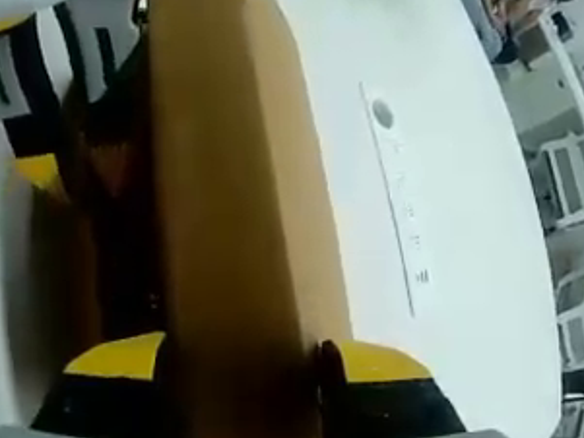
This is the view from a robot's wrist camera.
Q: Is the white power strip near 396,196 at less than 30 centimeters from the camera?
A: No.
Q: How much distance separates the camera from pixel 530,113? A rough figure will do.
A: About 246 centimeters.
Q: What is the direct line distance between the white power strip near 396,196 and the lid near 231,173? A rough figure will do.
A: About 40 centimeters.
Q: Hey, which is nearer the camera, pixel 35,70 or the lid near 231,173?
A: The lid near 231,173.
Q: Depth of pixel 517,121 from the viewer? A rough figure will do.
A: About 254 centimeters.
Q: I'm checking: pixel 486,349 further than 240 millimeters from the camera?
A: Yes.
